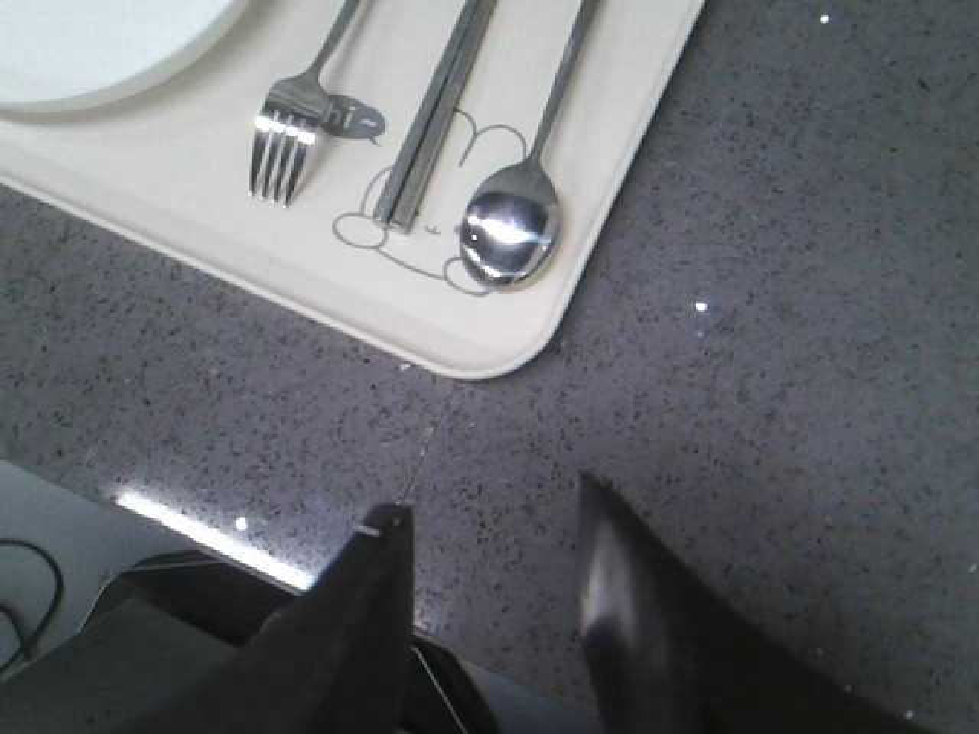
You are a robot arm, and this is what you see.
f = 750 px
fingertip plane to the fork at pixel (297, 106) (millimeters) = 215
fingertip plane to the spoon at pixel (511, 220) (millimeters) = 187
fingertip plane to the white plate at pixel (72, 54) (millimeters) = 239
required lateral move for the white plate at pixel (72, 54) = left
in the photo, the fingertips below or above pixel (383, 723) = above
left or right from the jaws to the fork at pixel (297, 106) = left
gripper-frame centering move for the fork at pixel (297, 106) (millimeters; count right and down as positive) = (-78, -56)
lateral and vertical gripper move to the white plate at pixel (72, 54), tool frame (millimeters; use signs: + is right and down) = (-176, -75)
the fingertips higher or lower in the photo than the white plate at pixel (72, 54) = lower
